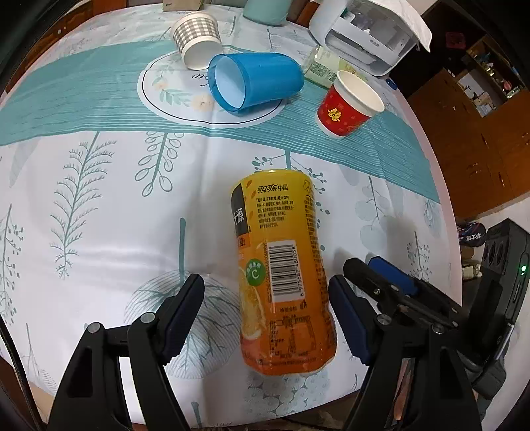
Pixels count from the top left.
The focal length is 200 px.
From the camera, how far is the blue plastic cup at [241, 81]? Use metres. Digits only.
0.160
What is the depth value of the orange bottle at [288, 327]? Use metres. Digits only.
0.097
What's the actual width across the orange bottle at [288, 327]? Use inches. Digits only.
2.0
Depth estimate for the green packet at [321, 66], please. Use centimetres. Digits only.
23.2
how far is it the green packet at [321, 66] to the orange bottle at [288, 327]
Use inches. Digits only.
13.1
